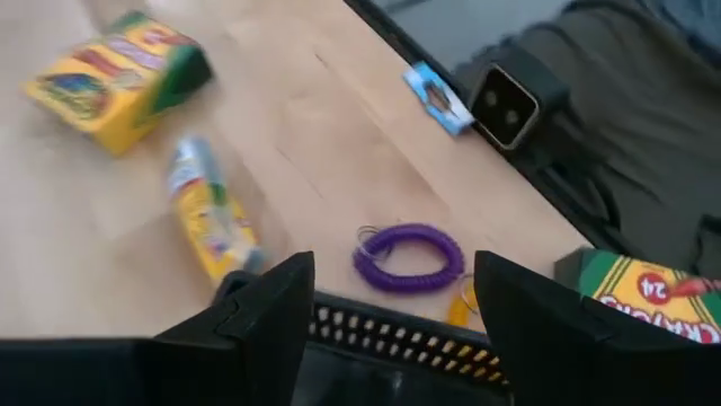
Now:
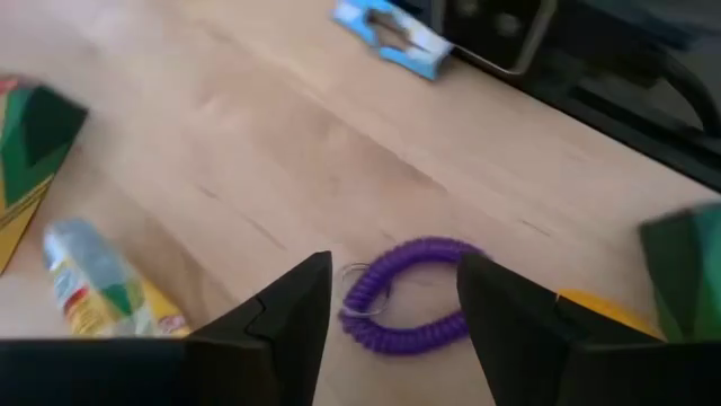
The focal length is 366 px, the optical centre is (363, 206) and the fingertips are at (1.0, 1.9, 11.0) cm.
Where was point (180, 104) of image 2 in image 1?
[280, 93]
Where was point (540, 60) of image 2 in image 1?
[525, 146]
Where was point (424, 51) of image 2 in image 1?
[456, 117]
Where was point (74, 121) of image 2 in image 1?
[205, 78]
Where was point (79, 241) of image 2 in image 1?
[201, 151]
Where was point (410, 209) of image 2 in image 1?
[418, 206]
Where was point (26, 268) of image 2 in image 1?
[137, 159]
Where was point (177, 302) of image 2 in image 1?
[246, 212]
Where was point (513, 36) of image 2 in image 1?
[512, 125]
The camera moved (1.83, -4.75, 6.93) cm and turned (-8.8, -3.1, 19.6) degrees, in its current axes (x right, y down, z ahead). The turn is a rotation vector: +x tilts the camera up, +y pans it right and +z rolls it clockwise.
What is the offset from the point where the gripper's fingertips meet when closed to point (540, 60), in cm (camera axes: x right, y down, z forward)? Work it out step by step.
Same point in image 1: (525, 146)
Lens distortion: small
Corrected for the turn = (525, 146) rotated by (8.8, 3.1, -19.6) degrees = (516, 26)
Shift in y = 26 - 60 = -34 px
Pixels from centre = 26 - 206 = -180 px
Depth = (focal length · move down - pixels from centre · move ahead) / shift = (366 · (-4.75) - (-180) · 6.93) / (-34) = (-1738.5 - (-1247.4)) / (-34) = -491.1 / (-34) = 14.4 cm
Right of the camera = (x - centre x) · depth / focal length = (540 - 363) · 14.4 / 366 = 7.0 cm
Down from the camera = (y - centre y) · depth / focal length = (60 - 206) · 14.4 / 366 = -5.7 cm
From the fingertips = (right, down, depth) - fingertips = (7.0, -5.7, 14.4) - (1.0, 1.9, 11.0) = (6.0, -7.6, 3.4) cm
Would closing now pinch that exact spot? no
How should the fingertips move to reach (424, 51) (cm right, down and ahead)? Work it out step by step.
Same point in image 1: (456, 117)
Lens distortion: small
Corrected for the turn = (456, 117) rotated by (8.8, 3.1, -19.6) degrees = (435, 22)
Shift in y = 22 - 51 = -29 px
Pixels from centre = 22 - 206 = -184 px
Depth = (focal length · move down - pixels from centre · move ahead) / shift = (366 · (-4.75) - (-184) · 6.93) / (-29) = (-1738.5 - (-1275.12)) / (-29) = -463.38 / (-29) = 16.0 cm
Right of the camera = (x - centre x) · depth / focal length = (424 - 363) · 16.0 / 366 = 2.7 cm
Down from the camera = (y - centre y) · depth / focal length = (51 - 206) · 16.0 / 366 = -6.8 cm
From the fingertips = (right, down, depth) - fingertips = (2.7, -6.8, 16.0) - (1.0, 1.9, 11.0) = (1.7, -8.7, 5.0) cm
Would closing now pinch that exact spot? no
